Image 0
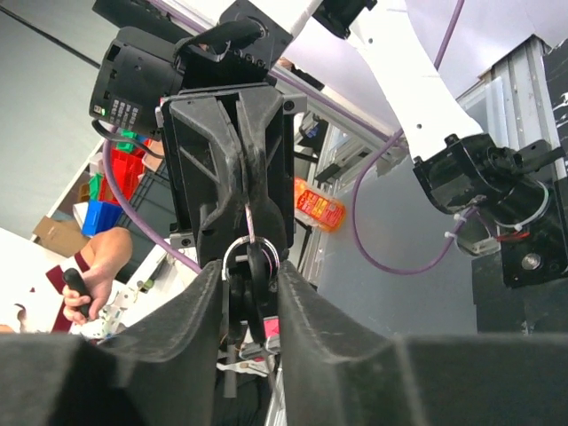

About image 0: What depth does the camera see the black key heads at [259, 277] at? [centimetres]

13.9

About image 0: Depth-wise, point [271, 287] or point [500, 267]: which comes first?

point [271, 287]

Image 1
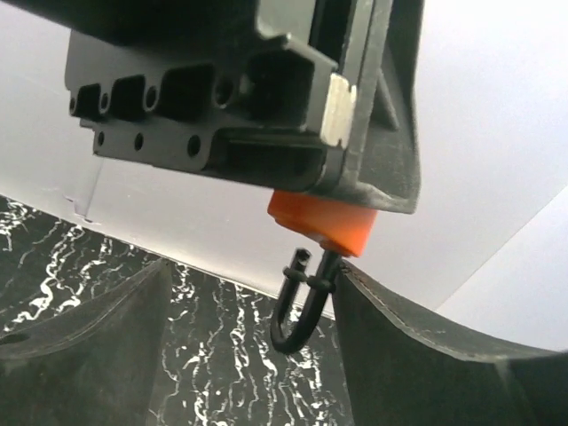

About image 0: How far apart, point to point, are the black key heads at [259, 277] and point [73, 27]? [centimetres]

338.4

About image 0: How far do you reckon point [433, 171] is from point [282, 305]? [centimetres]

36.9

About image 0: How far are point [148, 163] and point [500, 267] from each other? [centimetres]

223.5

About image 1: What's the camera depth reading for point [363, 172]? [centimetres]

10.0

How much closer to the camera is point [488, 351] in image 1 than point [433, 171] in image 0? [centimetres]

37.4

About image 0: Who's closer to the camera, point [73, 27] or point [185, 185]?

point [185, 185]

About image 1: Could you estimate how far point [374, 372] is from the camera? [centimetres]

9.7

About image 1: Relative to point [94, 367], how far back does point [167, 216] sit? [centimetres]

66.4

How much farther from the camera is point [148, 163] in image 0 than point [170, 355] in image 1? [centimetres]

178.7

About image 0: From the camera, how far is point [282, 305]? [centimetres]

11.5

